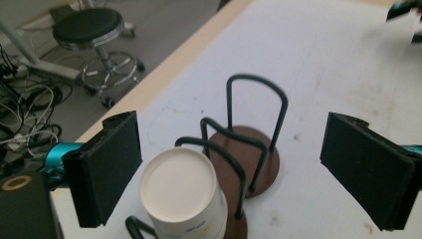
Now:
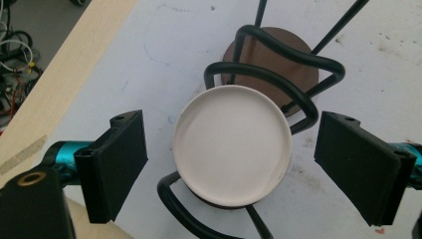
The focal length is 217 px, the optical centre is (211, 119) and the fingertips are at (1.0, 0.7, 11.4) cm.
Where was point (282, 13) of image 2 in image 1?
[253, 117]
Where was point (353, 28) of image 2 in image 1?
[308, 128]
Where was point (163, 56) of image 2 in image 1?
[160, 142]
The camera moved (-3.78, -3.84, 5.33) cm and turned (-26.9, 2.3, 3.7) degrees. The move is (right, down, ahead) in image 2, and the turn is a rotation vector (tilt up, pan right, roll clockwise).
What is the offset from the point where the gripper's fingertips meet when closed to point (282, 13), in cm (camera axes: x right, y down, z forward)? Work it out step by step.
Match in image 1: (253, 117)
Lens distortion: small
Corrected for the turn = (253, 117) rotated by (26.9, -2.3, -3.7) degrees = (245, 4)
Shift in x = 245 - 282 = -37 px
Pixels from centre = 245 - 211 = 34 px
Depth = (focal length × move right - pixels from centre × move ahead) / shift = (217 × (-3.78) - 34 × 5.33) / (-37) = (-820.26 - 181.22) / (-37) = -1001.48 / (-37) = 27.1 cm
Right of the camera = (x - centre x) × depth / focal length = (282 - 211) × 27.1 / 217 = 8.9 cm
Down from the camera = (y - centre y) × depth / focal length = (13 - 119) × 27.1 / 217 = -13.2 cm
Offset = (right, down, depth) - fingertips = (8.9, -13.2, 27.1) - (1.0, 0.7, 11.4) = (7.9, -13.9, 15.7) cm
Between the fingers? no
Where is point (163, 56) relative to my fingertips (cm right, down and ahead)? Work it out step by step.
Match in image 1: (160, 142)
Lens distortion: small
Corrected for the turn = (160, 142) rotated by (26.9, -2.3, -3.7) degrees = (145, 40)
Shift in x = 145 - 163 = -18 px
Pixels from centre = 145 - 211 = -66 px
Depth = (focal length × move right - pixels from centre × move ahead) / shift = (217 × (-3.78) - (-66) × 5.33) / (-18) = (-820.26 - (-351.78)) / (-18) = -468.48 / (-18) = 26.0 cm
Right of the camera = (x - centre x) × depth / focal length = (163 - 211) × 26.0 / 217 = -5.8 cm
Down from the camera = (y - centre y) × depth / focal length = (56 - 119) × 26.0 / 217 = -7.5 cm
Offset = (right, down, depth) - fingertips = (-5.8, -7.5, 26.0) - (1.0, 0.7, 11.4) = (-6.8, -8.2, 14.6) cm
Between the fingers? no
